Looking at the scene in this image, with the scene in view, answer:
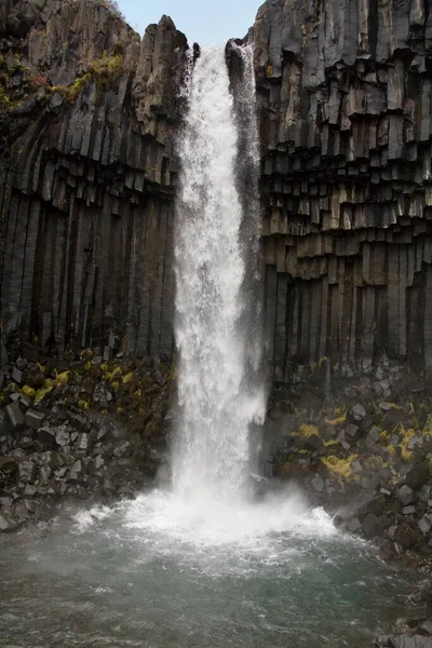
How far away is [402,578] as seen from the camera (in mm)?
11500

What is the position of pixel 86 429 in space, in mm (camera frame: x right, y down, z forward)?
(-3858, 3148, 16781)

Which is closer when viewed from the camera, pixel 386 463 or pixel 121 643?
pixel 121 643

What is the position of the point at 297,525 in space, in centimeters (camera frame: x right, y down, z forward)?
(214, 528, 1473)

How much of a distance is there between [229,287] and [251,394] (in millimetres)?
3617

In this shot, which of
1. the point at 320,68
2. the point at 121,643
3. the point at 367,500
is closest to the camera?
the point at 121,643

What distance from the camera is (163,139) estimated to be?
18453mm

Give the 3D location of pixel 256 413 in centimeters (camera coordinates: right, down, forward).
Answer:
(130, 287, 1806)

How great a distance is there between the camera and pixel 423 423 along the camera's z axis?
627 inches

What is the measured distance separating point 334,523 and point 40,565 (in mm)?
7379

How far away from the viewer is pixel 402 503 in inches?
546

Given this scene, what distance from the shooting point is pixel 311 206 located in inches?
715

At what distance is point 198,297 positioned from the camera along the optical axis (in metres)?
18.9

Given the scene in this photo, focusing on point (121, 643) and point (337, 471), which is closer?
point (121, 643)

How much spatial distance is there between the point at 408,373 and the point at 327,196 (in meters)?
6.09

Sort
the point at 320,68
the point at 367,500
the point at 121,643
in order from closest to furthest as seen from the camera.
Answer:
the point at 121,643
the point at 367,500
the point at 320,68

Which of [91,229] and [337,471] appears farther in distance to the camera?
[91,229]

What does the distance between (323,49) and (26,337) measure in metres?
12.7

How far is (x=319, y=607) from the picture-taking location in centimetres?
1021

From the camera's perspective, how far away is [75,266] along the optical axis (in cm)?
1850

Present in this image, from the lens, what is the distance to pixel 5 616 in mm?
9273

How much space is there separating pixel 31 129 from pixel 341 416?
13219mm

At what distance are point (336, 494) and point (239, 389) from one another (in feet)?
14.8
